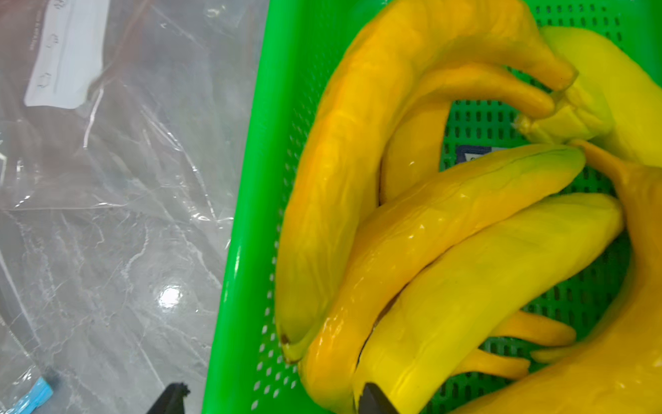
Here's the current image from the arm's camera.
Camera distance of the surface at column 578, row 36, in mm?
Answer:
233 mm
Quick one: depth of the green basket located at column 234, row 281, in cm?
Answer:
13.6 cm
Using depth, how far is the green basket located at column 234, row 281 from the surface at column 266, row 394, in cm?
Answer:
5.5 cm
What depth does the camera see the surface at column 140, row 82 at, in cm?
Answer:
28.0 cm
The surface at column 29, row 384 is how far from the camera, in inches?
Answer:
8.6 in
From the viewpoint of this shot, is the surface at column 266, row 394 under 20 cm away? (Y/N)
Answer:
Y
